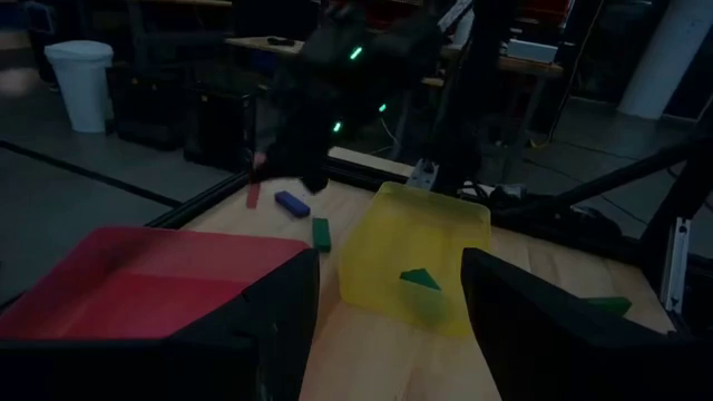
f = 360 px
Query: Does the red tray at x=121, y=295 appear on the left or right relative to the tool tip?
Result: Left!
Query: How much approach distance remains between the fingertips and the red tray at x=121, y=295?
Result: 26.0cm or so.
